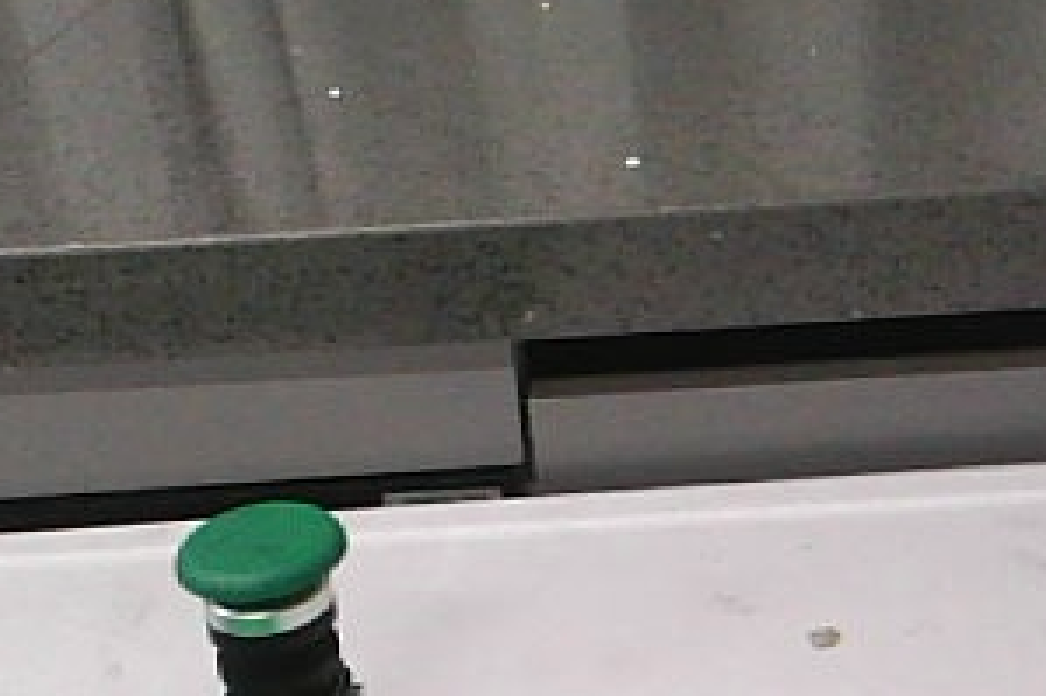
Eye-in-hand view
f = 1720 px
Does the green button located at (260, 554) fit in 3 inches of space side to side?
yes
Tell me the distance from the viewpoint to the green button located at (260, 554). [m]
The camera is 0.387 metres from the green button located at (260, 554).
